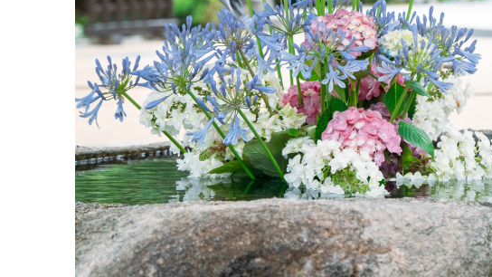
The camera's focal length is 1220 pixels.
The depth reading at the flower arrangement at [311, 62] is 2.34 m.
